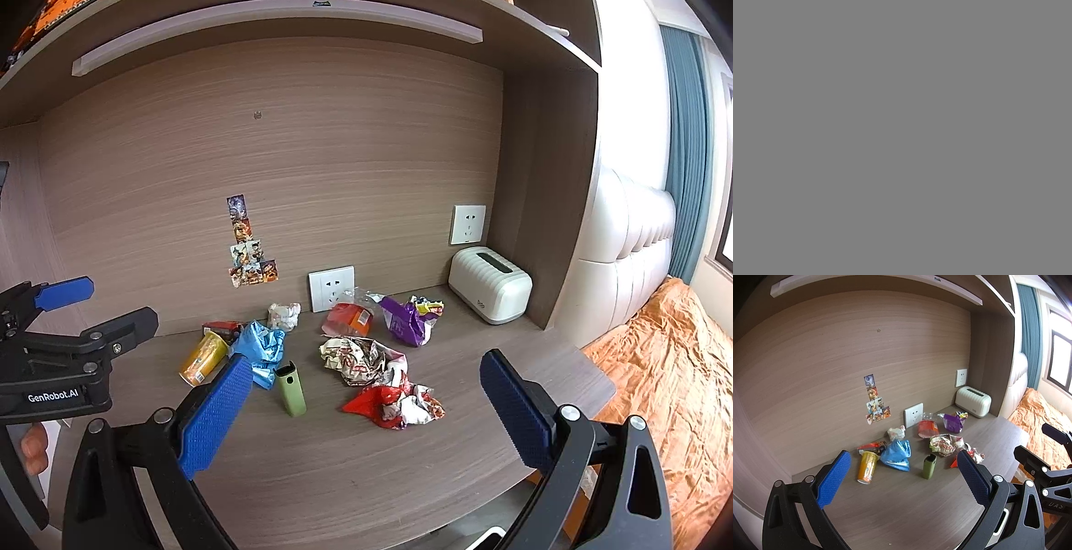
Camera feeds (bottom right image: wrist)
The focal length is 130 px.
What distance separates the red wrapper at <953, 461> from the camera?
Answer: Approximately 33.9 cm.
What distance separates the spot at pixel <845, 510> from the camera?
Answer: Approximately 25.9 cm.
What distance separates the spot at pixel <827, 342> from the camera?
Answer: Approximately 23.9 cm.
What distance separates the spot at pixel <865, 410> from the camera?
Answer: Approximately 39.4 cm.
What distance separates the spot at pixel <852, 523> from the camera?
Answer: Approximately 22.8 cm.
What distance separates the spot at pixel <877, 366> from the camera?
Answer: Approximately 34.4 cm.
